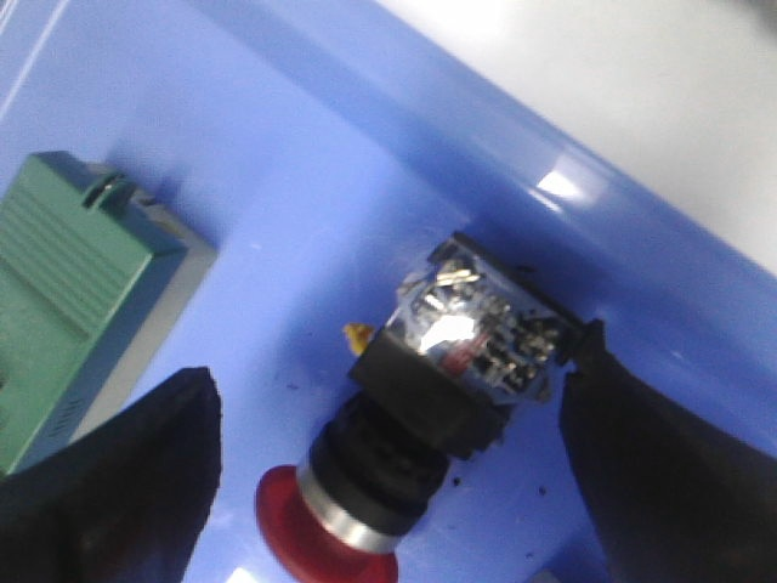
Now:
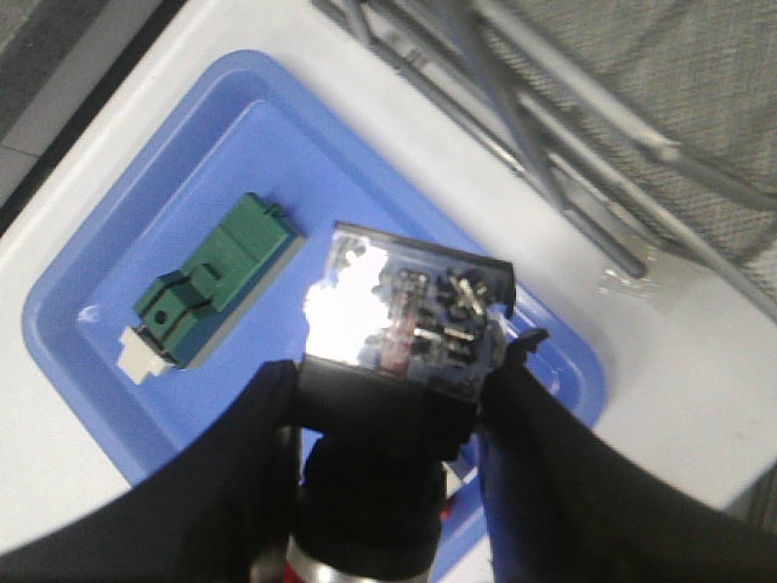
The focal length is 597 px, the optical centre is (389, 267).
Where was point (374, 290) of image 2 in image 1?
moved
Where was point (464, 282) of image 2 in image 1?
moved
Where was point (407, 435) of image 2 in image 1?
moved
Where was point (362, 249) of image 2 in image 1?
moved
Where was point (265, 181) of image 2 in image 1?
[98, 118]
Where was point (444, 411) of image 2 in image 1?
moved
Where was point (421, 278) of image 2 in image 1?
moved
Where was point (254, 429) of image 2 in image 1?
on the gripper
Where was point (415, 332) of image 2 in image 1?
moved
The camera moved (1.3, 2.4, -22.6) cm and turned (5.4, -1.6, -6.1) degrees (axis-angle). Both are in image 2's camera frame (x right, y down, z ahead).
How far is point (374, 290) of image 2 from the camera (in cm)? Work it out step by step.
Match in image 1: it moved, so can't triangulate
Depth ≈ 10.7 cm
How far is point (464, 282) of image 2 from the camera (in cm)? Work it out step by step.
Match in image 1: it moved, so can't triangulate
Depth ≈ 10.7 cm
